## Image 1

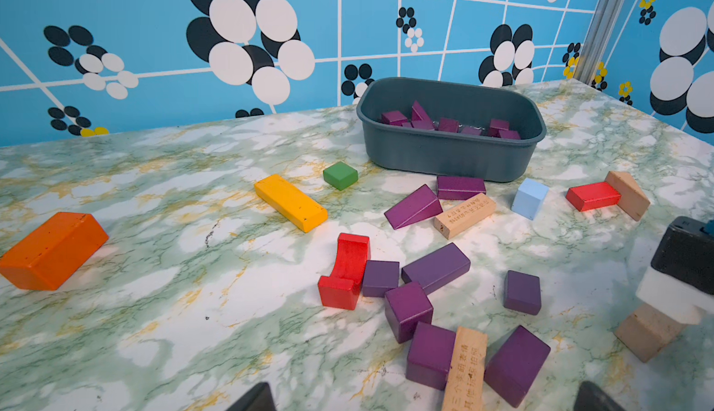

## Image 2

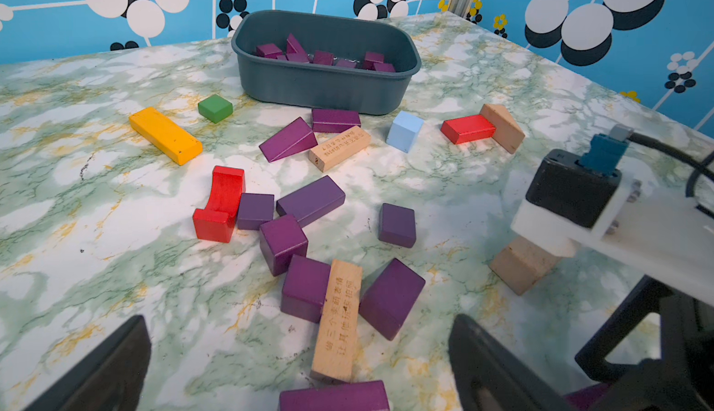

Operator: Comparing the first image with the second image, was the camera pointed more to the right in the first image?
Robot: no
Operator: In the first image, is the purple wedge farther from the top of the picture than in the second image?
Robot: yes
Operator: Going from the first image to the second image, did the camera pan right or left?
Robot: right
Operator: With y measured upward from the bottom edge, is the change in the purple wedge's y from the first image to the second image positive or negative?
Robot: positive
